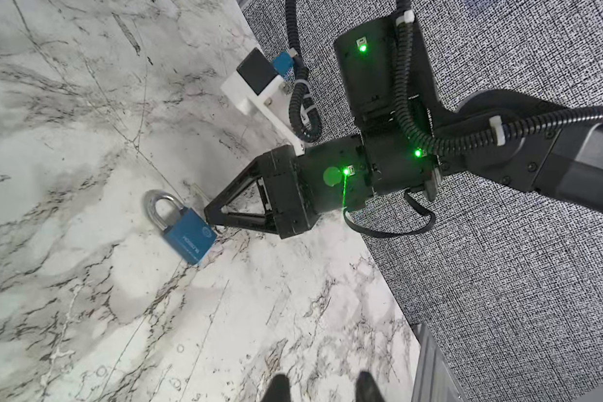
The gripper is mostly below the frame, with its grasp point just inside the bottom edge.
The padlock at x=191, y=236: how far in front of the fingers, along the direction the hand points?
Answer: 7.0 inches
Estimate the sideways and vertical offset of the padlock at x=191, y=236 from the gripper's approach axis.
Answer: left by 4.2 inches, then down by 2.4 inches
